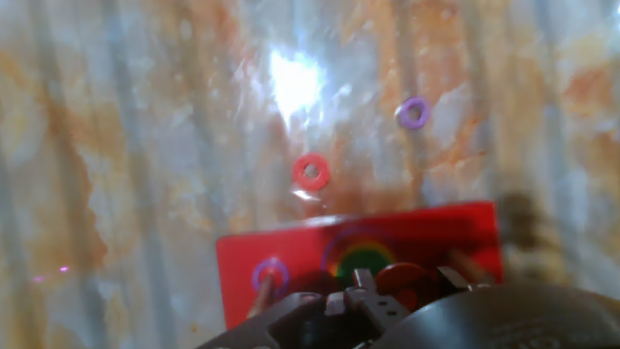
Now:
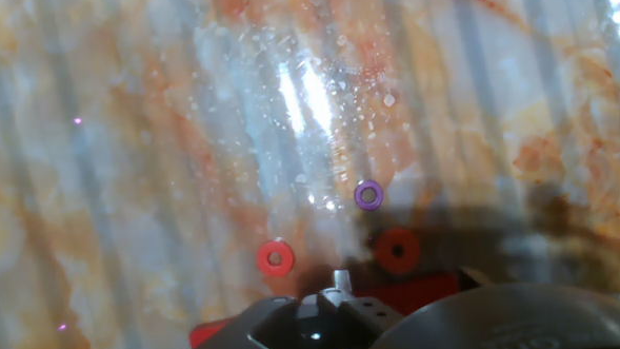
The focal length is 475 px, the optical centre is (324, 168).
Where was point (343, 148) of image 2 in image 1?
[393, 61]
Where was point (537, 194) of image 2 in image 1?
[584, 128]
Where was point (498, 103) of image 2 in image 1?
[555, 30]
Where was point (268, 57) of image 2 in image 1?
out of view
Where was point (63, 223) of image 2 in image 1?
[89, 115]
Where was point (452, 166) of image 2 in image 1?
[502, 90]
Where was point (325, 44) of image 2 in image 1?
out of view
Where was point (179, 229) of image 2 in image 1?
[213, 132]
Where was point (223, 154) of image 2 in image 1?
[266, 57]
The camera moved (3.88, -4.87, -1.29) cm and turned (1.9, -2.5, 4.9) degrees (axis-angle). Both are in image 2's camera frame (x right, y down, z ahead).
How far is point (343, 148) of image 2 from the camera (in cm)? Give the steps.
Same point in image 1: (393, 61)
Lens distortion: small
With the camera's turn undone = (393, 61) rotated by (-1.9, 2.5, -4.9) degrees = (405, 70)
Disparity in y = 70 - 148 = -78 px
Pixels from centre = 70 - 168 = -98 px
Depth = (focal length × move down - pixels from centre × move ahead) / disparity = (475 × (-4.87) - (-98) × (-1.29)) / (-78) = (-2313.25 - 126.42) / (-78) = -2439.67 / (-78) = 31.3 cm
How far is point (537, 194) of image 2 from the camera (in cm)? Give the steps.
Same point in image 1: (584, 128)
Lens distortion: small
With the camera's turn undone = (584, 128) rotated by (-1.9, 2.5, -4.9) degrees = (607, 120)
Disparity in y = 120 - 194 = -74 px
Pixels from centre = 120 - 168 = -48 px
Depth = (focal length × move down - pixels from centre × move ahead) / disparity = (475 × (-4.87) - (-48) × (-1.29)) / (-74) = (-2313.25 - 61.92) / (-74) = -2375.17 / (-74) = 32.1 cm
